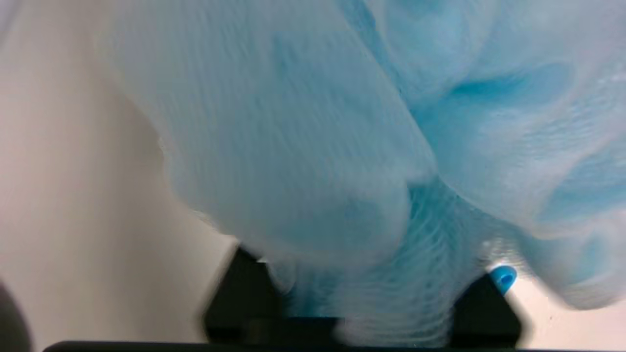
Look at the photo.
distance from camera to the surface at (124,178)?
~15.4 centimeters
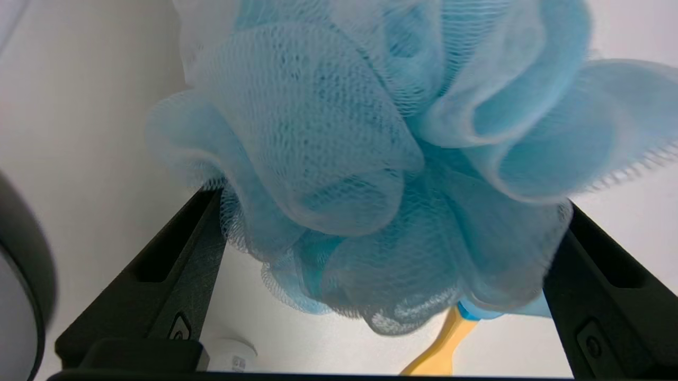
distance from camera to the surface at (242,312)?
~21.0 centimeters
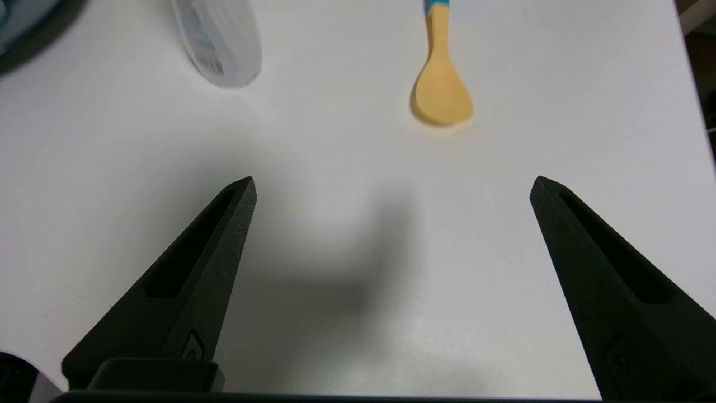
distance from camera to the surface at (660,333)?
~7.0 centimeters
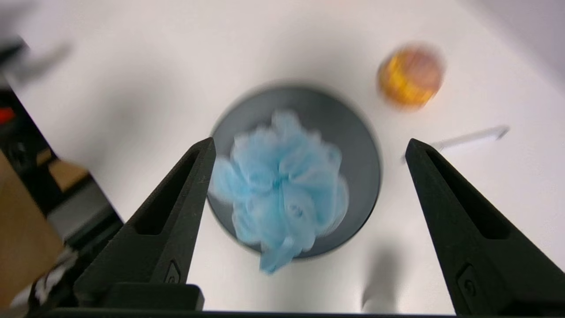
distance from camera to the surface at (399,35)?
~49.6 centimeters
